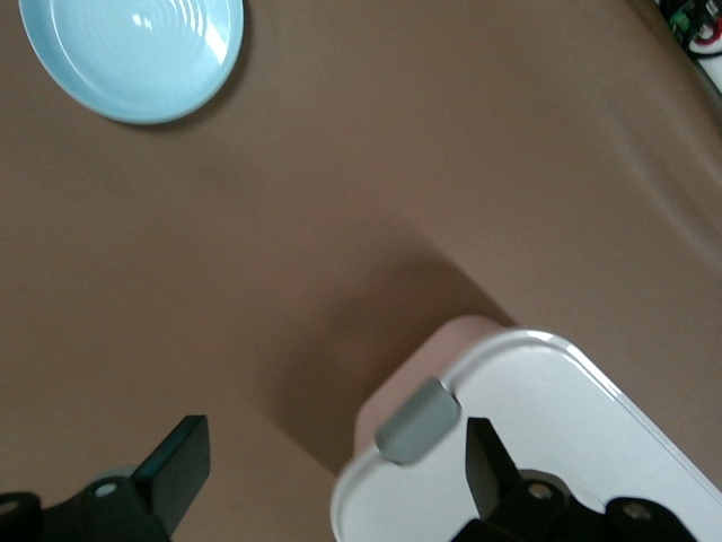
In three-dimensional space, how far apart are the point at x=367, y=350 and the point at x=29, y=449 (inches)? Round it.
About 15 inches.
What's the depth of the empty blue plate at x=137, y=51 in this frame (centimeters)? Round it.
About 39 centimeters.
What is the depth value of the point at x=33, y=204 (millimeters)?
About 411 millimeters.
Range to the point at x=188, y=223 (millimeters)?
About 425 millimeters.
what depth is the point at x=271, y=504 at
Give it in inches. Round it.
About 19 inches.
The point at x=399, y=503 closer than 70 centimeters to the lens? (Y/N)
Y.
